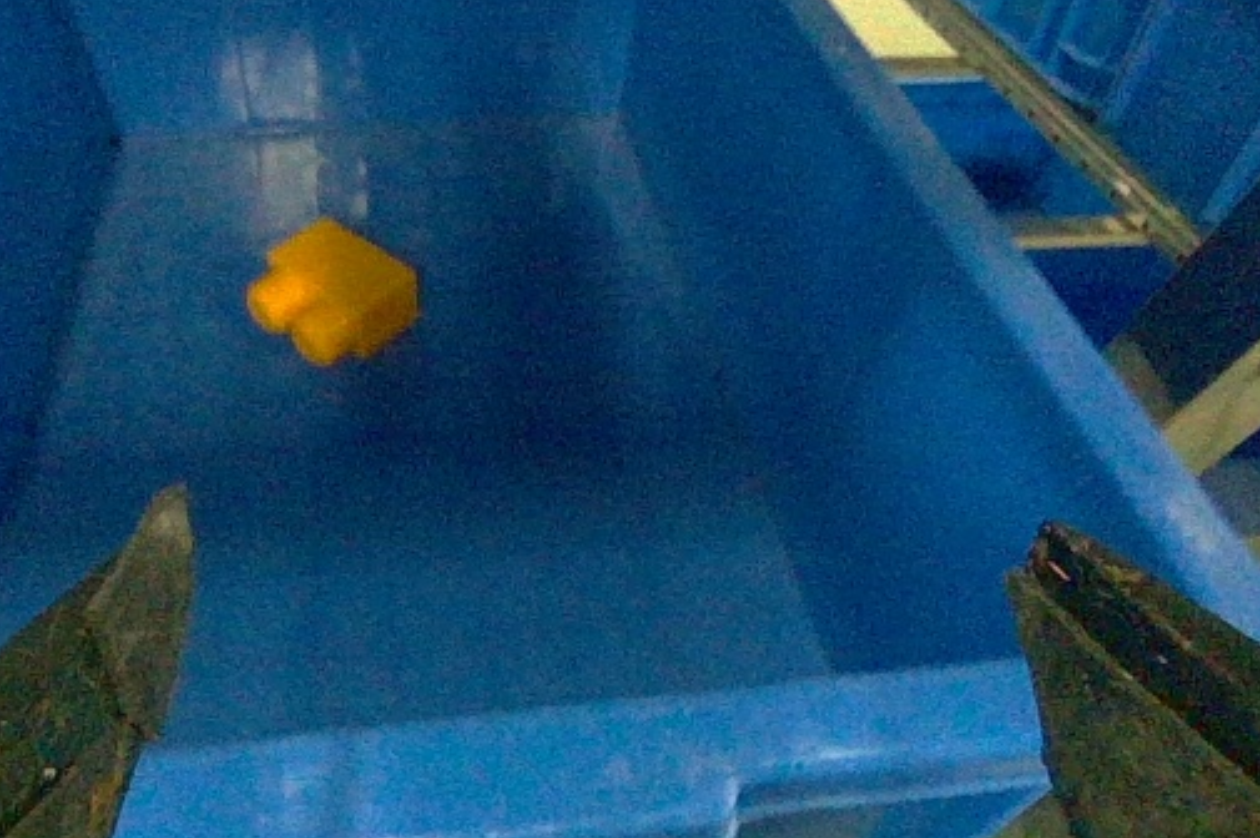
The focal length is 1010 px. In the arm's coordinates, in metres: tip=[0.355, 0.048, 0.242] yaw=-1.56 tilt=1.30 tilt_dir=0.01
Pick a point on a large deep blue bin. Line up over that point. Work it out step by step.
Large deep blue bin: at (437, 786)
Where the gripper would land: (568, 836)
Offset right in the image ≈ -0.020 m
Offset up in the image ≈ 0.007 m
Image right, in the arm's axes = (cos(yaw), sin(yaw)) = (cos(-1.56), sin(-1.56)) = (0.011, -1.000)
Image up, in the arm's axes = (-sin(yaw), cos(yaw)) = (1.000, 0.011)
Move = offset right × image right + offset up × image up = -0.020 × (0.011, -1.000) + 0.007 × (1.000, 0.011) = (0.007, 0.020) m
Goal = tip + move = (0.355, 0.048) + (0.007, 0.020) = (0.362, 0.068) m
Length of the move = √(0.007² + 0.020²) = 0.021 m
Lined up before the move (within 0.02 m)? 0.021 ≥ 0.02, so no
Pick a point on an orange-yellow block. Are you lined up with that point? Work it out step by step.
Orange-yellow block: at (333, 290)
Where the gripper would land: (568, 836)
Offset right in the image ≈ -0.086 m
Offset up in the image ≈ 0.281 m
Image right, in the arm's axes = (cos(yaw), sin(yaw)) = (cos(-1.56), sin(-1.56)) = (0.011, -1.000)
Image up, in the arm's axes = (-sin(yaw), cos(yaw)) = (1.000, 0.011)
Move = offset right × image right + offset up × image up = -0.086 × (0.011, -1.000) + 0.281 × (1.000, 0.011) = (0.280, 0.089) m
Goal = tip + move = (0.355, 0.048) + (0.280, 0.089) = (0.635, 0.137) m
Length of the move = √(0.280² + 0.089²) = 0.294 m
Lined up (within 0.02 m)? 0.294 ≥ 0.02, so no
